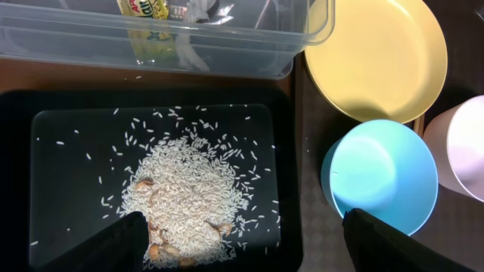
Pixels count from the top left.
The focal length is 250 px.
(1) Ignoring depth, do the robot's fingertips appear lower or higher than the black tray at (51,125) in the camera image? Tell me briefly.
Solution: The robot's fingertips are lower in the camera image.
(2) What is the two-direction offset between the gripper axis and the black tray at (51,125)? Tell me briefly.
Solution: Shift 194 mm to the left and 26 mm down.
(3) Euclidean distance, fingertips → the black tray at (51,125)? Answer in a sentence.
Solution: From the fingertips, the distance to the black tray comes to 249 mm.
